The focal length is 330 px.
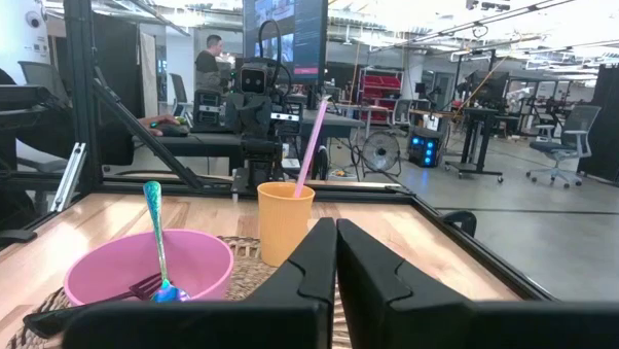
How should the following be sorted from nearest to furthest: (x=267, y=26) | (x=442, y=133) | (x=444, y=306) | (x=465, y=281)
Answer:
(x=444, y=306) < (x=465, y=281) < (x=267, y=26) < (x=442, y=133)

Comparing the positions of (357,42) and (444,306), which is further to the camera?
(357,42)

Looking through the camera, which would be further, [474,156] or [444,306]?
[474,156]

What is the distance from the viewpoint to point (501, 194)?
14.277 feet

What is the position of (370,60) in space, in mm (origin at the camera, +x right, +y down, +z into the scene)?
(1021, -1909, 5567)

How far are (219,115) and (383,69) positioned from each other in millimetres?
4792

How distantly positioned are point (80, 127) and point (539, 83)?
6690 mm

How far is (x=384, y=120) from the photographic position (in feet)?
18.286

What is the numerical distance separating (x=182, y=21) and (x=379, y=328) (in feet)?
18.564

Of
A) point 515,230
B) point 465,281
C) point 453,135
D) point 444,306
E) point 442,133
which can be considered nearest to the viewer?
point 444,306

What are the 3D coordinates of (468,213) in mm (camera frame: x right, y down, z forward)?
(327, 81, 687)

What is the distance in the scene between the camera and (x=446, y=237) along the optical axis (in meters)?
0.646

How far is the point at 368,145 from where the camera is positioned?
5.002 meters

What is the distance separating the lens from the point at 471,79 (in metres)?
5.068

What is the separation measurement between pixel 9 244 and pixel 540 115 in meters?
6.907

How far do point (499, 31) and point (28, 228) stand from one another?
652.3cm

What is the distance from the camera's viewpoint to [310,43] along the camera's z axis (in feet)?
3.437

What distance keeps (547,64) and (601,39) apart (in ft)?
2.468

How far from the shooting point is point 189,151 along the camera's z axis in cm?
106.0

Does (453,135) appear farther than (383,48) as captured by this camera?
Yes

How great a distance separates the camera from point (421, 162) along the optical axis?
17.688 feet

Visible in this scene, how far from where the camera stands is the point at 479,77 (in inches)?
198.12

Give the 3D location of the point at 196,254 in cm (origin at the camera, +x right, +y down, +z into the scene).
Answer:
(-13.4, 9.5, 39.1)
